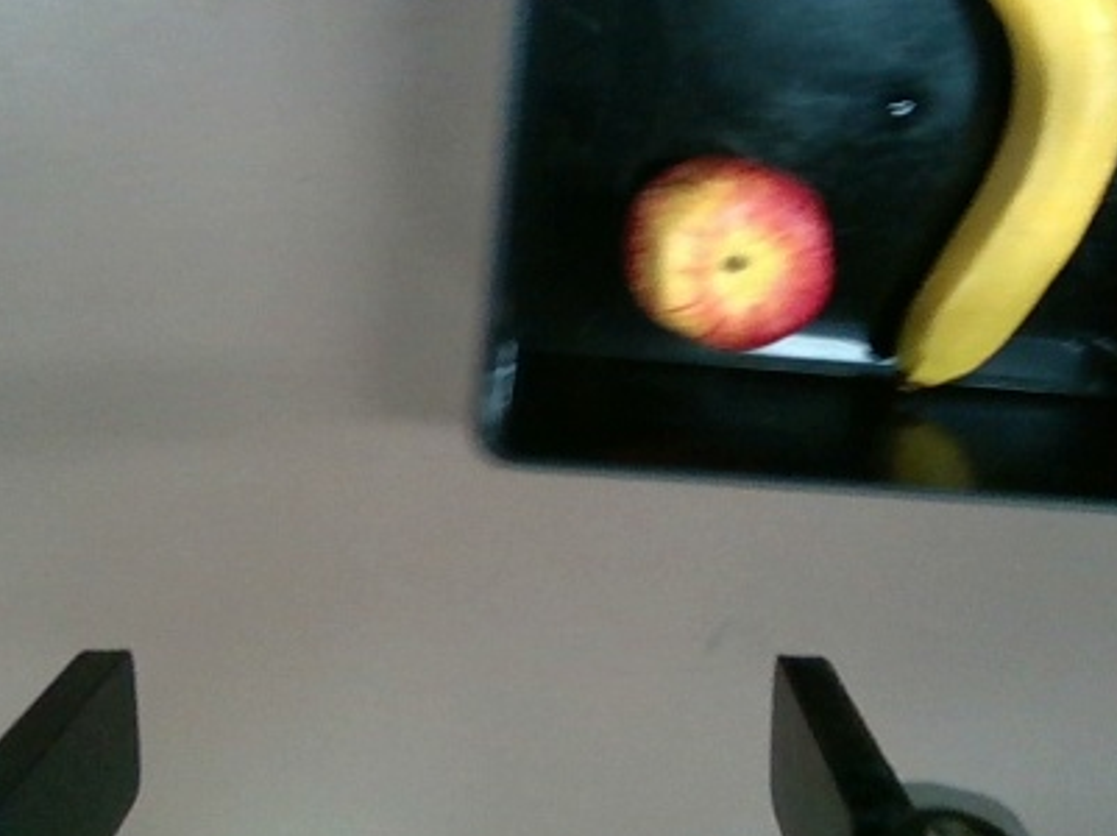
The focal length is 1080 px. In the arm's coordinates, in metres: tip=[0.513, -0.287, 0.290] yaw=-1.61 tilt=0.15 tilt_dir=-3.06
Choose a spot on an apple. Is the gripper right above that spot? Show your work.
Apple: at (725, 235)
Going straight down, the gripper lands at: (478, 356)
Error right in the picture: about 0.086 m
Error up in the picture: about 0.032 m
Picture right, in the arm's axes = (cos(yaw), sin(yaw)) = (cos(-1.61), sin(-1.61)) = (-0.039, -0.999)
Picture up, in the arm's axes = (-sin(yaw), cos(yaw)) = (0.999, -0.039)
Move = error right * picture right + error up * picture up = 0.086 * (-0.039, -0.999) + 0.032 * (0.999, -0.039) = (0.029, -0.087) m
Goal = tip + move = (0.513, -0.287) + (0.029, -0.087) = (0.542, -0.374) m
Distance to move = sqrt(0.029^2 + (-0.087)^2) = 0.092 m
Lined up (within 0.02 m)? 0.092 >= 0.02, so no
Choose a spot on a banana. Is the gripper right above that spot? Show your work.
Banana: at (1059, 1)
Going straight down, the gripper lands at: (478, 356)
Error right in the picture: about 0.210 m
Error up in the picture: about 0.110 m
Picture right, in the arm's axes = (cos(yaw), sin(yaw)) = (cos(-1.61), sin(-1.61)) = (-0.039, -0.999)
Picture up, in the arm's axes = (-sin(yaw), cos(yaw)) = (0.999, -0.039)
Move = error right * picture right + error up * picture up = 0.210 * (-0.039, -0.999) + 0.110 * (0.999, -0.039) = (0.102, -0.214) m
Goal = tip + move = (0.513, -0.287) + (0.102, -0.214) = (0.615, -0.501) m
Distance to move = sqrt(0.102^2 + (-0.214)^2) = 0.237 m
Lined up (within 0.02 m)? 0.237 >= 0.02, so no
